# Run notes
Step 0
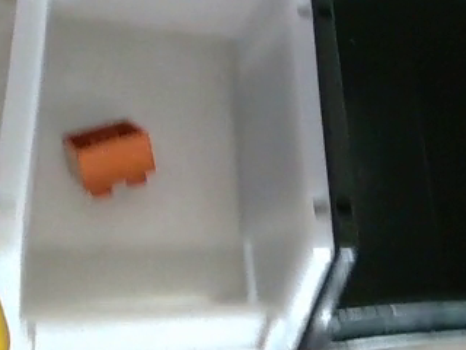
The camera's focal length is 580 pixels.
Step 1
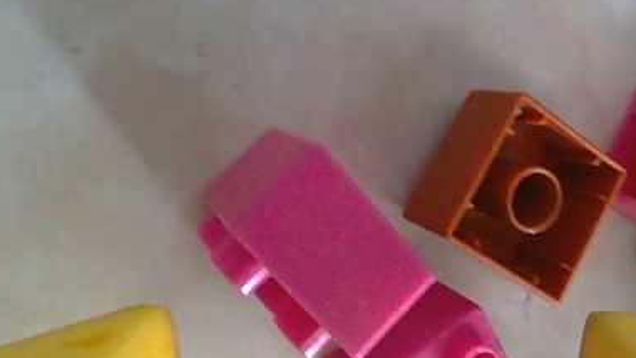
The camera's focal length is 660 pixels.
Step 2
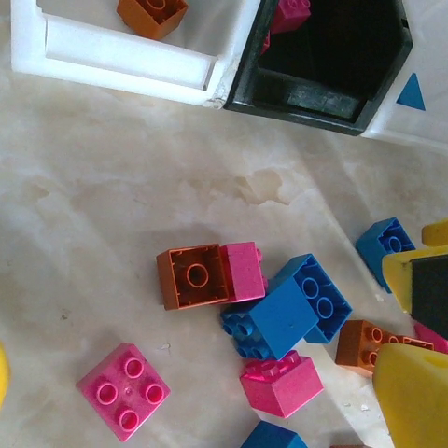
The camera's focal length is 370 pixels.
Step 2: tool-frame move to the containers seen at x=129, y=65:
Left: 34 mm, then up: 63 mm, then forward: 150 mm.
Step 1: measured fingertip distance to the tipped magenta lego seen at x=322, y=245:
18 mm.
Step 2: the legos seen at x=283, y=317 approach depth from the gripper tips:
92 mm.
